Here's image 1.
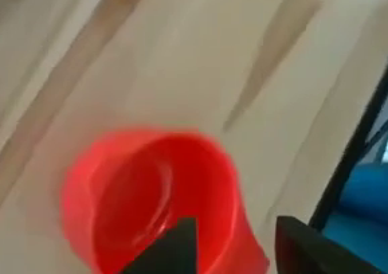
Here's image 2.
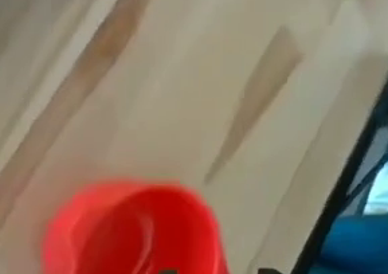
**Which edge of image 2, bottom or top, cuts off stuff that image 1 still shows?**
bottom

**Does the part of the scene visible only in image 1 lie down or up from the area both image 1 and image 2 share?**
down

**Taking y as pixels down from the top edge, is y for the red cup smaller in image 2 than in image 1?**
no

